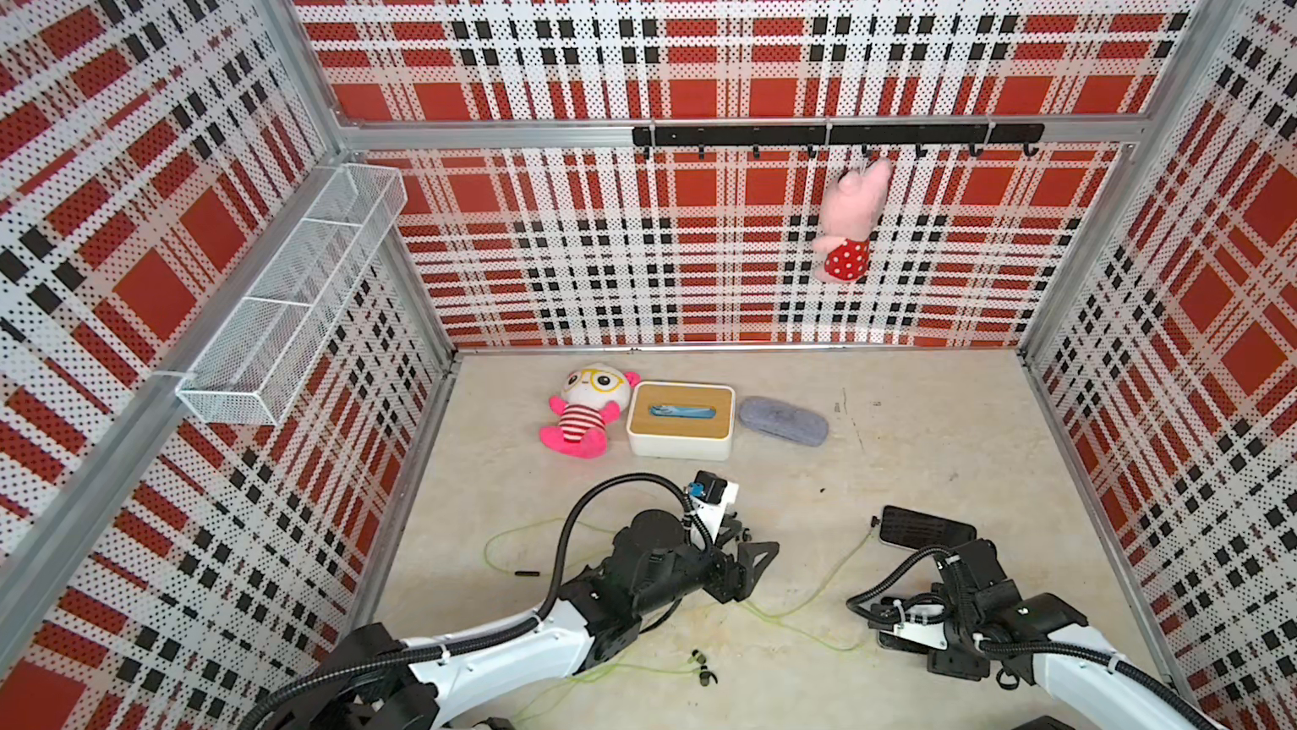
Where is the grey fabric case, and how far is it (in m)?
(762, 414), 1.089 m
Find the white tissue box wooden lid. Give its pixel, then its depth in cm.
(683, 411), 110.0 cm
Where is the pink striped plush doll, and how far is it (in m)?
(594, 395), 1.070 m
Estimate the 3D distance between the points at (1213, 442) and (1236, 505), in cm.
8.6
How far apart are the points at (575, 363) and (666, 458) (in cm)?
30.1
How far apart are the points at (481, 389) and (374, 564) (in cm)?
35.5
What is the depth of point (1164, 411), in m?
0.913
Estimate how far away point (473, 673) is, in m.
0.484
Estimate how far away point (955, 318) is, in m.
1.229
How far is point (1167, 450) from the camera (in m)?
0.912
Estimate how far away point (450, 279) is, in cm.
114.1
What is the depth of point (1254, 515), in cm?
76.4
